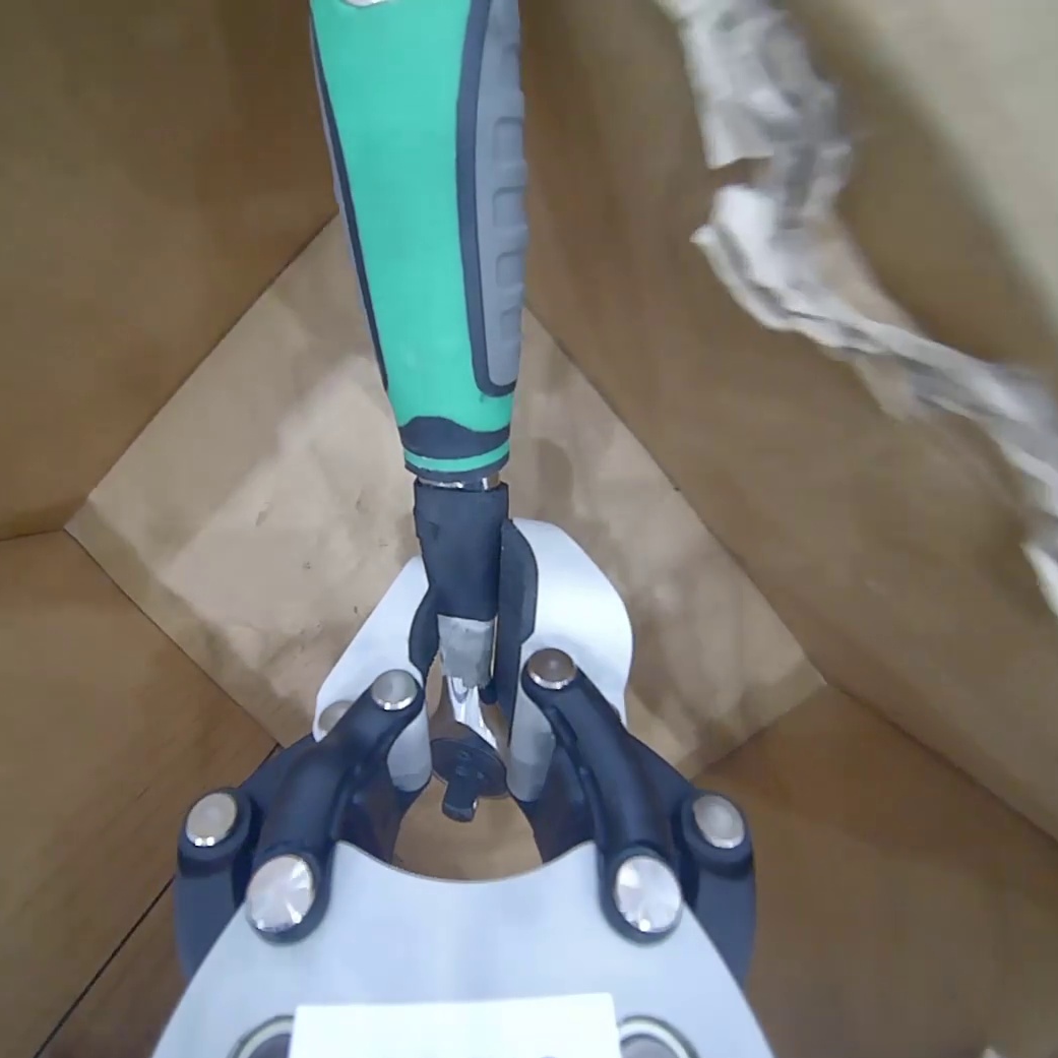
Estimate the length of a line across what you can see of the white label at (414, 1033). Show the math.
Physical span ≈ 3.2 cm
Edges: (293, 1033), (617, 1033)
Apparent span = 617 - 293 = 324 px
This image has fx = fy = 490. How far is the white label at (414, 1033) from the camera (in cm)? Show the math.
Distance from the camera = focal length × physical span / apparent span = 490 × 3.2 / 324 = 4.8 cm
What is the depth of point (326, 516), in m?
0.21
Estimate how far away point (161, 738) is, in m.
0.19
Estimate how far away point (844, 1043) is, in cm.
12.3
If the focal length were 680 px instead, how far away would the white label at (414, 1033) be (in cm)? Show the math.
Distance from the camera = focal length × physical span / apparent span = 680 × 3.2 / 324 = 6.7 cm
